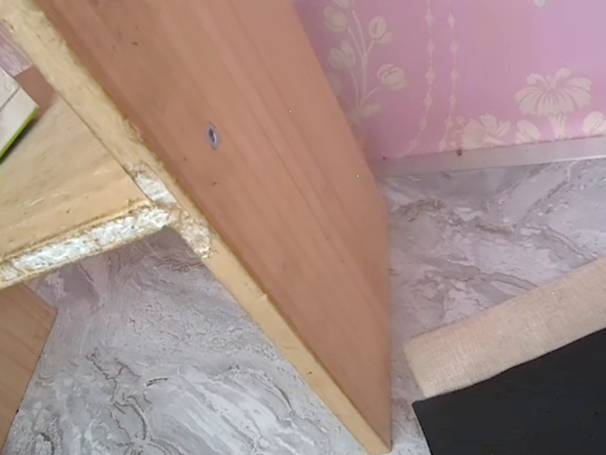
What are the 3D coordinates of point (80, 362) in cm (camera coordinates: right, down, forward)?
(-21.9, 12.4, 53.4)

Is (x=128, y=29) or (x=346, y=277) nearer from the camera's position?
(x=128, y=29)

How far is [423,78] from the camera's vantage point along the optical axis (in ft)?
1.515

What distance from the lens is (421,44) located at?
1.449 feet

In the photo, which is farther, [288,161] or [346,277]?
[346,277]

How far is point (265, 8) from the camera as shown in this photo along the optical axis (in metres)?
0.332

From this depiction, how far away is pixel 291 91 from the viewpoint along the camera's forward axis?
13.15 inches

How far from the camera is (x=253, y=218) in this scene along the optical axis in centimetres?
24.5

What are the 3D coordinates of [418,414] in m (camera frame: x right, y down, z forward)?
(0.069, 0.104, 0.323)

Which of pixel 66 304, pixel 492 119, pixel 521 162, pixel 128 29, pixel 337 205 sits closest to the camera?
pixel 128 29

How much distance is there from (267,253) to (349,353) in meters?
0.091

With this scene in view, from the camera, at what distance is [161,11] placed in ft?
0.740

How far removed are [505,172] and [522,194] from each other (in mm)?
27

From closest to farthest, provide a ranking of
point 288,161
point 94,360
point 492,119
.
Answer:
point 288,161, point 492,119, point 94,360

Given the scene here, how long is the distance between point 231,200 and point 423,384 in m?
0.180

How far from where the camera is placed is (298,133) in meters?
0.326

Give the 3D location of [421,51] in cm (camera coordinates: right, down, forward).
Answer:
(8.9, -12.1, 44.5)

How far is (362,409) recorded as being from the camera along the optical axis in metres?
0.303

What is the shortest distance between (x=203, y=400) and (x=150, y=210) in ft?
0.843

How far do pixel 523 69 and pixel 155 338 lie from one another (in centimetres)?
36.5

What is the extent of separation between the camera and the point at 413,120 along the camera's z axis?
49.5 centimetres

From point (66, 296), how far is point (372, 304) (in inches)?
16.06

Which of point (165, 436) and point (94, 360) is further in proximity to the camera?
point (94, 360)
